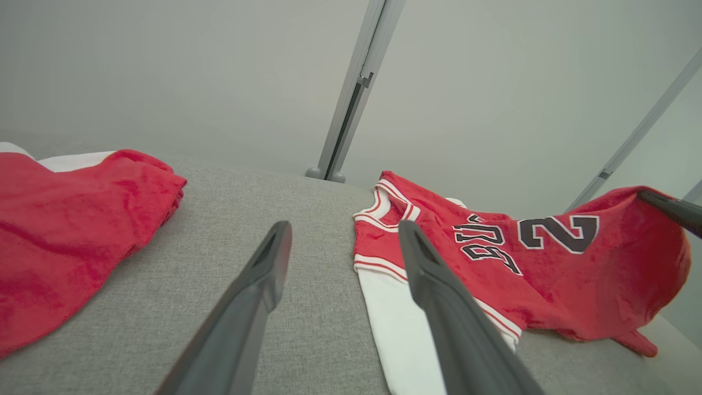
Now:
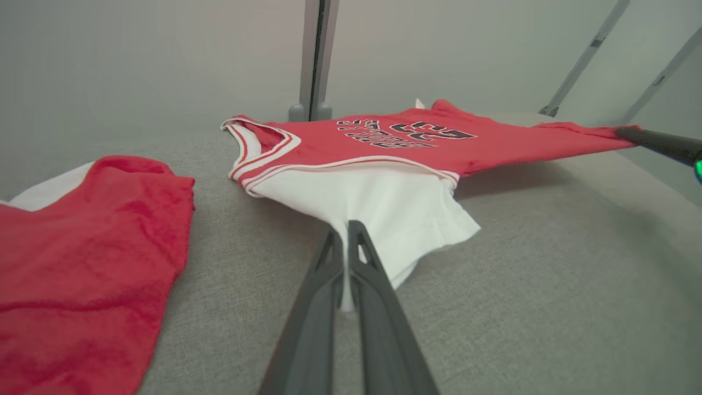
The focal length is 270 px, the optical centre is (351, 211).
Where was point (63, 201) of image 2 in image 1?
[77, 172]
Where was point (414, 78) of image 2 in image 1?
[425, 169]
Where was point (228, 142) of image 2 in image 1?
[236, 173]
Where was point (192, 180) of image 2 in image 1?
[184, 180]
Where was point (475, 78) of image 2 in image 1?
[483, 182]
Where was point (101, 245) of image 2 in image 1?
[86, 202]
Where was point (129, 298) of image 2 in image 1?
[86, 251]
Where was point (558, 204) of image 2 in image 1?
hidden
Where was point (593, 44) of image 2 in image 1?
[601, 175]
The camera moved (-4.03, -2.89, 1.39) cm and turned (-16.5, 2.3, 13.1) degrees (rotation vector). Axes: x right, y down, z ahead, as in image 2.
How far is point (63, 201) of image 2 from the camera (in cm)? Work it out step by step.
Match in image 1: (77, 172)
Lens distortion: too large to triangulate
Estimated depth ≈ 17.1 cm
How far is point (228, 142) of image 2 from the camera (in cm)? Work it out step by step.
Match in image 1: (236, 173)
Lens distortion: small
Without the rotation = (236, 173) rotated by (16.5, -2.3, -13.1) degrees = (198, 119)
Shift in x = 198 − 228 = -30 px
Pixels from centre = 198 − 351 = -153 px
Depth = (focal length × move right − pixels from centre × move ahead) ÷ shift = (270 × (-4.03) − (-153) × 1.39) ÷ (-30) = (-1088.1 − (-212.67)) ÷ (-30) = -875.43 ÷ (-30) = 29.2 cm
